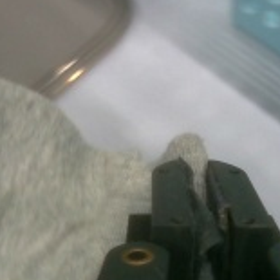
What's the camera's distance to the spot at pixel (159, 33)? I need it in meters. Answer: ~0.232 meters
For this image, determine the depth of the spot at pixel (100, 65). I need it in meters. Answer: ~0.225 meters
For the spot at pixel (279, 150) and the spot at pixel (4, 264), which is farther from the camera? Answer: the spot at pixel (279, 150)
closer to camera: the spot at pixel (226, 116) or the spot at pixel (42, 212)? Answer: the spot at pixel (42, 212)
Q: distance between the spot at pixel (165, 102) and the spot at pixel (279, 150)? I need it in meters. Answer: ~0.063 meters
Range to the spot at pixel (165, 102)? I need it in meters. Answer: ~0.208 meters
